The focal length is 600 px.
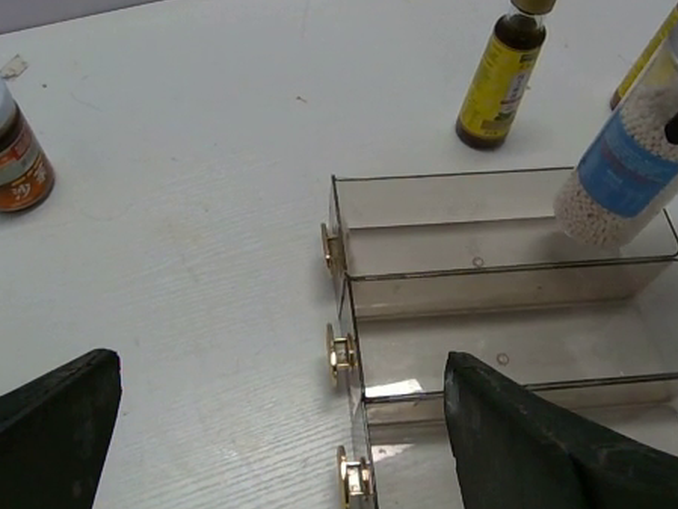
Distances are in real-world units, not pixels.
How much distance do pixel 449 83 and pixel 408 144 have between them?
84 millimetres

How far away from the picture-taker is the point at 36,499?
0.321 feet

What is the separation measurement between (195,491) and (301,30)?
43.0cm

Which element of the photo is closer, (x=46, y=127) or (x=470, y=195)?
(x=470, y=195)

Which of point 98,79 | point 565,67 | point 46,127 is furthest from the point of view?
point 565,67

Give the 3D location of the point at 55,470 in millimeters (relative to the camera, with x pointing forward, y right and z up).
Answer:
(106, -54, -41)

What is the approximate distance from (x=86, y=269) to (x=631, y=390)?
38.7cm

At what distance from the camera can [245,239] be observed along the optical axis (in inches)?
18.03

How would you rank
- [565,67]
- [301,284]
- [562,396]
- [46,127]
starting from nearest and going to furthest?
[562,396], [301,284], [46,127], [565,67]

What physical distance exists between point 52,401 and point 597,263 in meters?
0.37

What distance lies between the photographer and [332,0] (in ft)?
2.00

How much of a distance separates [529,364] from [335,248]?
15.8 centimetres

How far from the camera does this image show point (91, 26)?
1.875ft

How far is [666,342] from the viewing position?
43.5 centimetres

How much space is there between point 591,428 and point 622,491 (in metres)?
0.03

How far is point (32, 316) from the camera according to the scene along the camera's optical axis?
0.41 m

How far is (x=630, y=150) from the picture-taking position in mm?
348

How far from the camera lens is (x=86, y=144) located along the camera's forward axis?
496mm

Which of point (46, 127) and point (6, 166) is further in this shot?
point (46, 127)

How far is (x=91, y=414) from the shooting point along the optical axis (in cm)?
12.4

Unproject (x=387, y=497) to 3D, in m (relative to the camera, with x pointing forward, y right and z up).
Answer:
(0.365, 0.030, -0.153)

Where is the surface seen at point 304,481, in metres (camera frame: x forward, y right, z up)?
(0.367, -0.022, -0.144)
